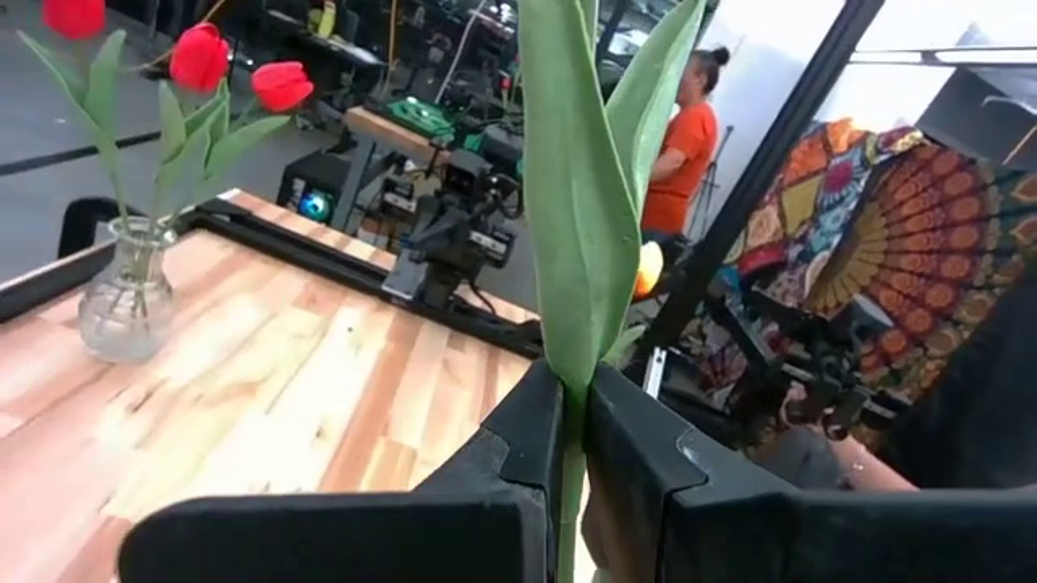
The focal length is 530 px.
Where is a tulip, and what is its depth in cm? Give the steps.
Pixel: (282, 86)
Edges: (257, 97), (304, 73)
Apparent size = sqrt((304 - 257)**2 + (97 - 73)**2) = 53 px
Physical size ~ 4.4 cm
Depth = focal length * physical size / apparent size = 530 * 4.4 / 53 = 44.0 cm
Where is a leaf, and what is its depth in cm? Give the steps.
Pixel: (99, 102)
Edges: (97, 125), (108, 37)
Apparent size = sqrt((108 - 97)**2 + (125 - 37)**2) = 89 px
Physical size ~ 6.5 cm
Depth = focal length * physical size / apparent size = 530 * 6.5 / 89 = 38.7 cm
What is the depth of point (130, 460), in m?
0.420
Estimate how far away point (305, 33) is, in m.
3.915
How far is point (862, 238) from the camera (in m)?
2.606
